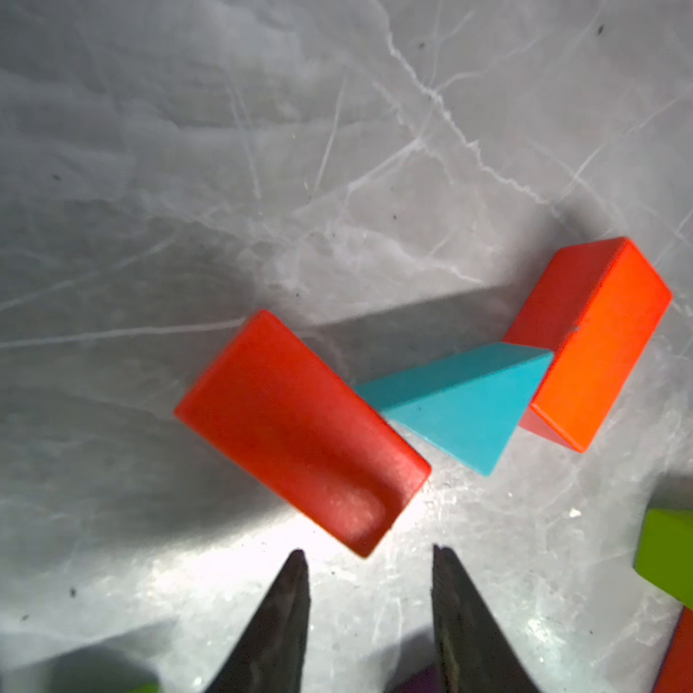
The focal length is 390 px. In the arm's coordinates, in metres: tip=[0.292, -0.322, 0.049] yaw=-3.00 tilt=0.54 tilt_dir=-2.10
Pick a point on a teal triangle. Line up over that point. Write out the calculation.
Teal triangle: at (459, 402)
Where the gripper would land: (376, 554)
Offset right in the picture: about 0.023 m
Offset up in the picture: about 0.036 m
Picture right, in the arm's axes = (cos(yaw), sin(yaw)) = (cos(-3.00), sin(-3.00)) = (-0.990, -0.141)
Picture up, in the arm's axes = (-sin(yaw), cos(yaw)) = (0.141, -0.990)
Move = offset right * picture right + offset up * picture up = 0.023 * (-0.990, -0.141) + 0.036 * (0.141, -0.990) = (-0.018, -0.039) m
New position = tip + move = (0.292, -0.322) + (-0.018, -0.039) = (0.274, -0.361) m
Length of the move = sqrt((-0.018)^2 + (-0.039)^2) = 0.043 m
Already lined up (within 0.02 m)? 0.043 >= 0.02, so no
